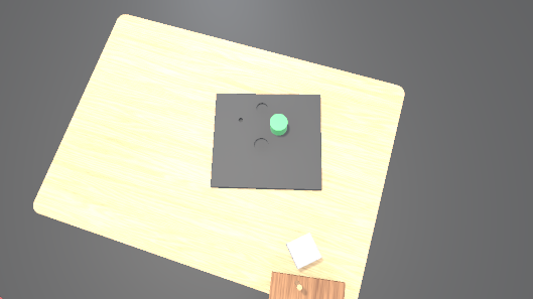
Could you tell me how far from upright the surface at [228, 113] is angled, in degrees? 90
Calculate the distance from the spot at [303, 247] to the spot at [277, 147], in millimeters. 126
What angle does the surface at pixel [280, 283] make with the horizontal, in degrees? 0
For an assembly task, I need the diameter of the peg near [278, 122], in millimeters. 22
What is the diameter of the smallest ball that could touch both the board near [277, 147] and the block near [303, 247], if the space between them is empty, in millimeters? 51
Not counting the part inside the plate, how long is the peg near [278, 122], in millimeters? 23
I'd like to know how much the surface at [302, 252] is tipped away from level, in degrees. 0
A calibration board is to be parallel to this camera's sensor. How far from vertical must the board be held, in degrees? 77
